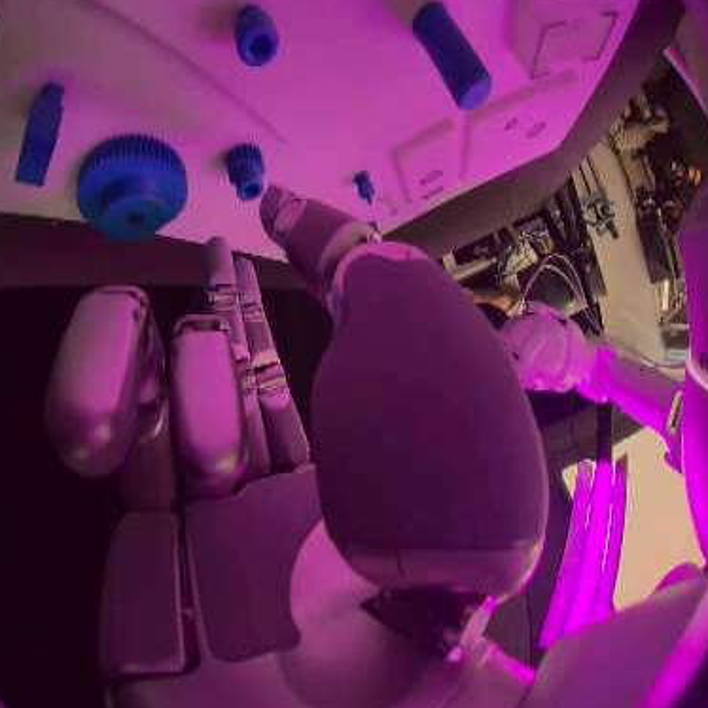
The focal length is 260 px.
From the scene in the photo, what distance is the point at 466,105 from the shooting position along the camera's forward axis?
0.073 meters

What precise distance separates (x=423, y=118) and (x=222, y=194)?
146 millimetres

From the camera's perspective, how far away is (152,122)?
0.227 feet

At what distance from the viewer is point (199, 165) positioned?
0.109 meters

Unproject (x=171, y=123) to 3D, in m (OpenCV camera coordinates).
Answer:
(-0.080, -0.083, 0.076)

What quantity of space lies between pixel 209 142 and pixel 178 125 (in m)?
0.020

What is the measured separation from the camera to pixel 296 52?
75 millimetres

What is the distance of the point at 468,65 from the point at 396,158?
0.401ft

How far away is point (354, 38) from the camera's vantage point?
0.252 ft

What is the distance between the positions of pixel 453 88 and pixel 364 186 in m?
0.122

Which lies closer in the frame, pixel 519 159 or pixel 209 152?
pixel 209 152

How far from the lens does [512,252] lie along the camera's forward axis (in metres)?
1.248

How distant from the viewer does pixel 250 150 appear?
4.46 inches

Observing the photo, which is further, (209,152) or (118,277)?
(118,277)

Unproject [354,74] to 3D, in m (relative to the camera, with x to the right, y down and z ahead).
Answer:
(0.005, -0.109, 0.096)

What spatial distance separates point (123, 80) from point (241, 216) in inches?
5.07

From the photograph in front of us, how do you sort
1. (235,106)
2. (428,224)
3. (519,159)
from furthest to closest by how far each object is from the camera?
(428,224), (519,159), (235,106)

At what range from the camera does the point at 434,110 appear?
0.140m

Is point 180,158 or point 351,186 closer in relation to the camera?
point 180,158

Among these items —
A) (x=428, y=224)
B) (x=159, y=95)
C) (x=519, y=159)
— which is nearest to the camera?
(x=159, y=95)

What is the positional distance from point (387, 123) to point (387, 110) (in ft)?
0.042

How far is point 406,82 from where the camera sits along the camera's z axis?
11.0 centimetres

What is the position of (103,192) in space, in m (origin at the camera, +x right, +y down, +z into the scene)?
(-0.114, -0.058, 0.070)
